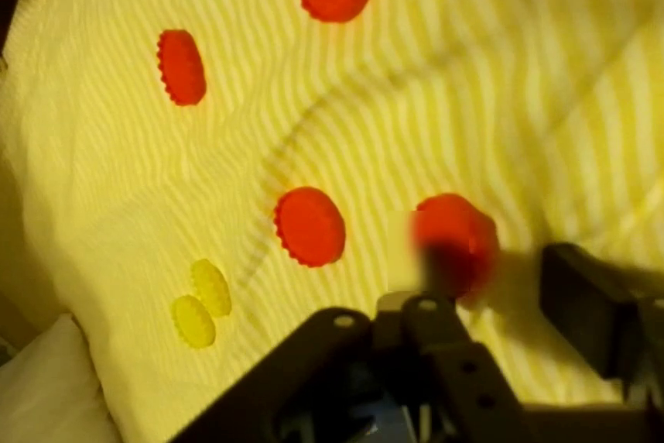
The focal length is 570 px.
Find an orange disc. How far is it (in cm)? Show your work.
Location: (454, 243)
Edge pixels: (437, 195), (478, 288)
Size in the image = sqrt((478 - 437)^2 + (288 - 195)^2) = 102 px
True size: about 3.1 cm
Distance from the camera = focal length * true size / size in the image = 570 * 3.1 / 102 = 17.3 cm
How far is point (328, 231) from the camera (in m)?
0.212
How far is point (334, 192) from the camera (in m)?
0.204
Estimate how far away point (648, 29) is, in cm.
11.9
